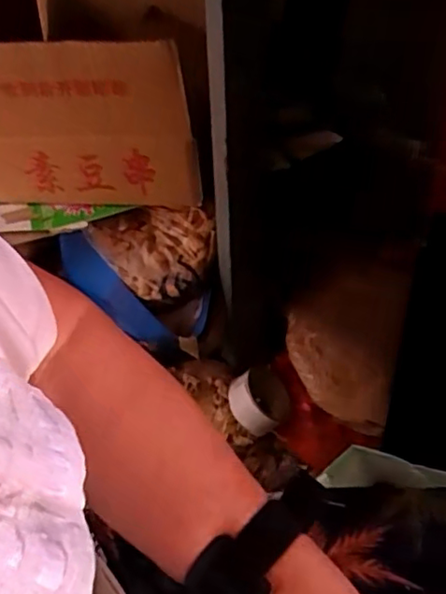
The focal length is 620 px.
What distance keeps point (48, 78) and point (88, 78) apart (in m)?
0.049

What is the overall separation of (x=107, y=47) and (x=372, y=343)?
20.62 inches

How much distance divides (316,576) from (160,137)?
0.530m

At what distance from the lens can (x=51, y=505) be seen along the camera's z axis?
0.246 meters

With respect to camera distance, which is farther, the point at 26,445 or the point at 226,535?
the point at 226,535

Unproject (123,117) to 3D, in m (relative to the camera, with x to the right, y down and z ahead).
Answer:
(-0.112, -0.203, 0.684)

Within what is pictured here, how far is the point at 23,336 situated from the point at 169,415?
0.086 m

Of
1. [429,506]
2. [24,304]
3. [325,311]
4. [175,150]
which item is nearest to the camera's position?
[24,304]

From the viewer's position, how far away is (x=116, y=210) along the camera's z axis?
30.87 inches

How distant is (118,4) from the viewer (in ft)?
2.807

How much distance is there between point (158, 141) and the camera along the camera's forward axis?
709 millimetres

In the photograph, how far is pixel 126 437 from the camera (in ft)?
1.051

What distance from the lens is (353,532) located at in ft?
1.323

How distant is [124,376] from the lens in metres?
0.326

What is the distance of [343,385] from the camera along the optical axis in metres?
0.858

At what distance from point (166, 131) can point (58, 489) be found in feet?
1.716

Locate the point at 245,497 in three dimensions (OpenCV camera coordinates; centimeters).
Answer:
(1.1, 9.8, 31.0)

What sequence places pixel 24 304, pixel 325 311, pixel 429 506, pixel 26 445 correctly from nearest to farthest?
pixel 26 445 → pixel 24 304 → pixel 429 506 → pixel 325 311

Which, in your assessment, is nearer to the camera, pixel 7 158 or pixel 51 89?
pixel 51 89

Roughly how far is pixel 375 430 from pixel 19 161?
23.00 inches

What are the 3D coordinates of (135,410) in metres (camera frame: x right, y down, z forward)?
(-0.045, 0.058, 0.322)

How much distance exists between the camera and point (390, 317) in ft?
2.873
